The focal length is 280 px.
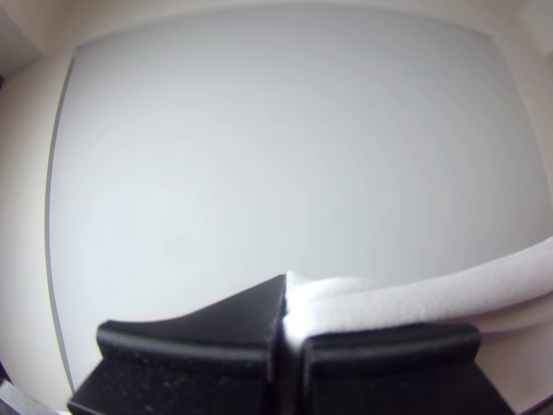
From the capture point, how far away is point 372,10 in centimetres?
84.6

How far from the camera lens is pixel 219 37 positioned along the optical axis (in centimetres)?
82.1

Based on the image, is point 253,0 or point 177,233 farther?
point 253,0

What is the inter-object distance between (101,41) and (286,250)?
3.574ft

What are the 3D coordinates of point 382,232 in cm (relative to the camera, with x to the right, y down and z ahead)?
(28.0, 6.6, 69.9)

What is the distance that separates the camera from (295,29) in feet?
2.71

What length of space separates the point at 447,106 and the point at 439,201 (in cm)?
34.5

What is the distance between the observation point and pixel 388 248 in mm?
691

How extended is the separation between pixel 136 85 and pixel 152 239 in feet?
1.69

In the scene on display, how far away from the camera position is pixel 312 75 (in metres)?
0.79

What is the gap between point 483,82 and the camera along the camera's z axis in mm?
809

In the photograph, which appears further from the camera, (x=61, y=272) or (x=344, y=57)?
(x=344, y=57)

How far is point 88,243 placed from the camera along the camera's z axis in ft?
2.23

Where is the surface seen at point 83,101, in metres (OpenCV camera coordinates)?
(-0.691, -0.377, 0.771)

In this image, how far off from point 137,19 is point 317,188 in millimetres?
995

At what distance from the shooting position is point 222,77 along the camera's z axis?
0.79m

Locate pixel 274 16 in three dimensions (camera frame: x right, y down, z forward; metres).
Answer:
(-0.015, -0.685, 0.838)

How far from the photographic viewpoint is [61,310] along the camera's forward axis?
24.96 inches

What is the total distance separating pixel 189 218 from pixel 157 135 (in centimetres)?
27.1

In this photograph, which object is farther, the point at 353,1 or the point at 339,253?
the point at 353,1

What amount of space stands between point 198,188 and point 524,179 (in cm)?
113.8
